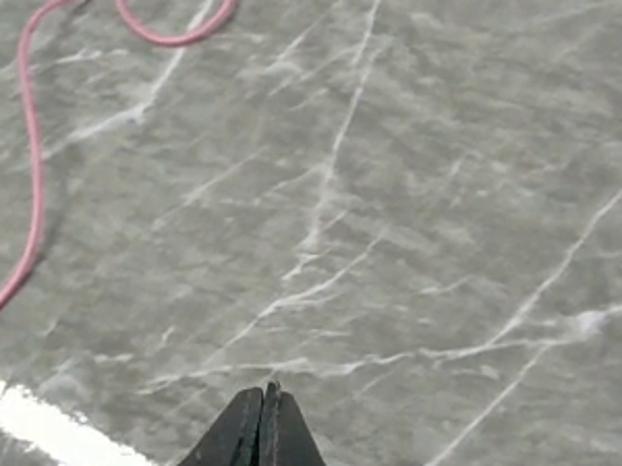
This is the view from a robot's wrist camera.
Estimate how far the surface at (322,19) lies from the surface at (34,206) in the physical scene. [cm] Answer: 20.2cm
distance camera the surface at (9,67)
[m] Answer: 0.482m
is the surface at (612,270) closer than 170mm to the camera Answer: no
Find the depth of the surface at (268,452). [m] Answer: 0.111m
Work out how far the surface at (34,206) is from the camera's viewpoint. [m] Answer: 0.421m
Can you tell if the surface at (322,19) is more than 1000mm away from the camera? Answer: no
